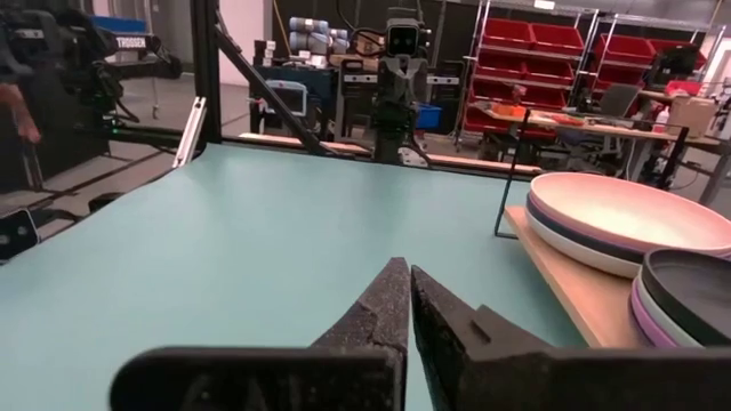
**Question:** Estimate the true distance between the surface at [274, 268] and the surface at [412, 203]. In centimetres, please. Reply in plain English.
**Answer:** Measured in 3D, the distance from the surface at [274, 268] to the surface at [412, 203] is 26.1 cm.

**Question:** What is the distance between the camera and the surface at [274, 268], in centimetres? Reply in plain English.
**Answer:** The z-distance from the camera to the surface at [274, 268] is 38.3 cm.

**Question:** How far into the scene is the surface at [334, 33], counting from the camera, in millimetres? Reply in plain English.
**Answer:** In camera coordinates, the surface at [334, 33] has a depth of 2552 mm.

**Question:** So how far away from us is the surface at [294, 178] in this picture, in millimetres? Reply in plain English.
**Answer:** Along the camera's viewing axis, the surface at [294, 178] is 616 mm out.

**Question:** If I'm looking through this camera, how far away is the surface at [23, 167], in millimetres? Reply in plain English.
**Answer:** The camera sees the surface at [23, 167] at a depth of 2235 mm.

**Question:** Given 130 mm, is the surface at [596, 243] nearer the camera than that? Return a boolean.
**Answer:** False

